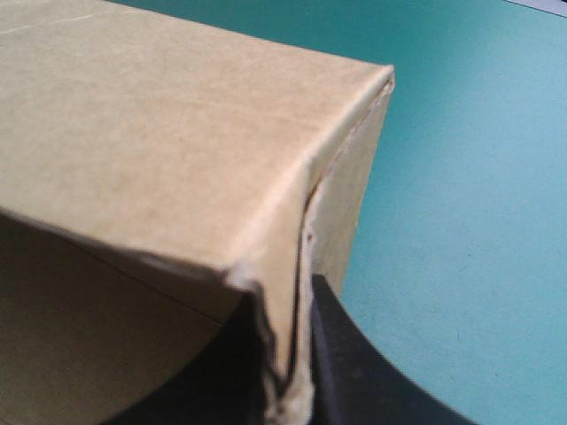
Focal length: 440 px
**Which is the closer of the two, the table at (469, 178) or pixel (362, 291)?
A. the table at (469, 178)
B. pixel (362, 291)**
B

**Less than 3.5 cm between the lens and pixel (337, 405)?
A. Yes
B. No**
B

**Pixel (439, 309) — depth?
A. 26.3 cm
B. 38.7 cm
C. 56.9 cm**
A

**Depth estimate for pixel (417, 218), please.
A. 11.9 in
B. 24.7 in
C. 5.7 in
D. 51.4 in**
A

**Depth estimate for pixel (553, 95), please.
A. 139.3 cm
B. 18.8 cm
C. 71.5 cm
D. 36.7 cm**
D

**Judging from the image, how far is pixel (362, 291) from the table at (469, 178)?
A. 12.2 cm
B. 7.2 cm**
A

